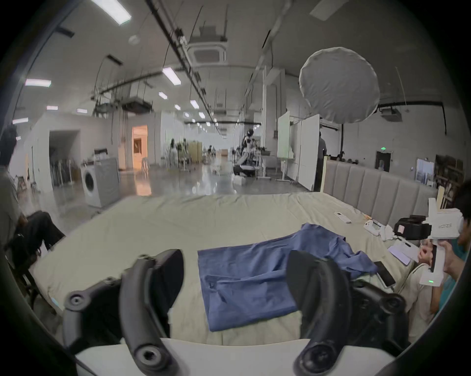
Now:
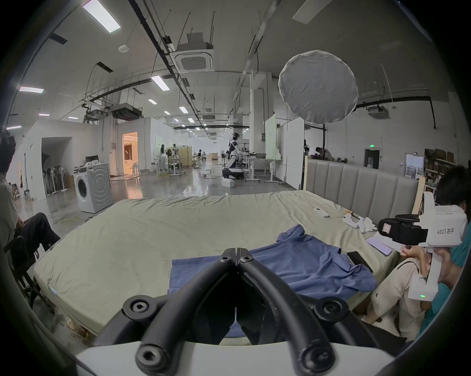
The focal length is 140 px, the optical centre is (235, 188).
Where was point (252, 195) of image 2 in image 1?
[269, 196]
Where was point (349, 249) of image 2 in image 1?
[374, 258]
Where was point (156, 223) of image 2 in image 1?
[168, 224]
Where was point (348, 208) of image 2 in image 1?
[368, 213]
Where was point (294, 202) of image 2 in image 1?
[314, 206]
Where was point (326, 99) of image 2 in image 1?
[347, 99]
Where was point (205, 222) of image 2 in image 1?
[223, 225]
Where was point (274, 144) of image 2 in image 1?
[287, 142]
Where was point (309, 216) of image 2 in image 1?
[331, 221]
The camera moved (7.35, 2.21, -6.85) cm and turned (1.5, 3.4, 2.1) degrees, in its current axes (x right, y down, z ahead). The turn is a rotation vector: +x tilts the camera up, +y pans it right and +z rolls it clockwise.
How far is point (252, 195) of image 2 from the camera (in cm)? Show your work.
Same point in image 1: (269, 196)
Lens distortion: small
With the camera's turn undone = (269, 196) rotated by (-1.5, -3.4, -2.1) degrees = (261, 198)
Parallax in x = 261 - 252 = 9 px, too small to triangulate
Depth ≈ 126.3 cm
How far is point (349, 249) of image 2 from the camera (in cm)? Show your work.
Same point in image 1: (374, 258)
Lens distortion: too large to triangulate
Depth ≈ 46.1 cm
